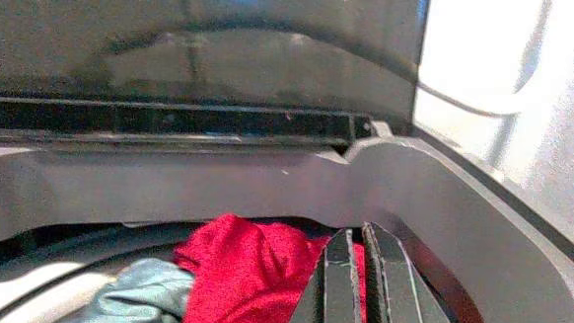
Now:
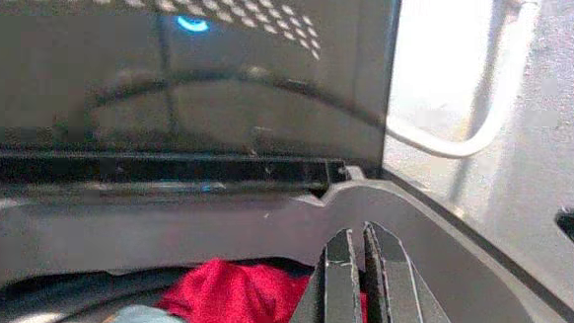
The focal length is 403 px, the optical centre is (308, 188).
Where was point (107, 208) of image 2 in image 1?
[119, 159]
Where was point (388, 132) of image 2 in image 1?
[420, 86]
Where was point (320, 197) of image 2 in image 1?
[342, 153]
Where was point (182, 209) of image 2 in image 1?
[197, 163]
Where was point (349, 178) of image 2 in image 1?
[375, 134]
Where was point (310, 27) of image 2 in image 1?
out of view
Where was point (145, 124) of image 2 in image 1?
[158, 71]
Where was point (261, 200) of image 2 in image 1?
[279, 155]
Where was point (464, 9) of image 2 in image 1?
out of view
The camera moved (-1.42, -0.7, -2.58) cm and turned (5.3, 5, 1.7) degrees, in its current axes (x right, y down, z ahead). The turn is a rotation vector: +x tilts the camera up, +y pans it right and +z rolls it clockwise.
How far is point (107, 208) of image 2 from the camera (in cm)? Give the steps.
In image 1: (119, 159)
Lens distortion: small
Without the rotation = (119, 159) rotated by (-5.3, -5, -1.7) degrees = (74, 202)
Shift in x = 74 − 107 = -33 px
Pixels from centre = 74 − 308 = -234 px
Depth = (focal length × move right − pixels from centre × move ahead) ÷ shift = (403 × (-1.42) − (-234) × (-2.58)) ÷ (-33) = (-572.26 − 603.72) ÷ (-33) = -1175.98 ÷ (-33) = 35.6 cm
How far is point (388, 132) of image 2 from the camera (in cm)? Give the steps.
In image 1: (420, 86)
Lens distortion: small
Without the rotation = (420, 86) rotated by (-5.3, -5, -1.7) degrees = (379, 124)
Shift in x = 379 − 388 = -9 px, too small to triangulate
Depth by eye ≈ 46.1 cm
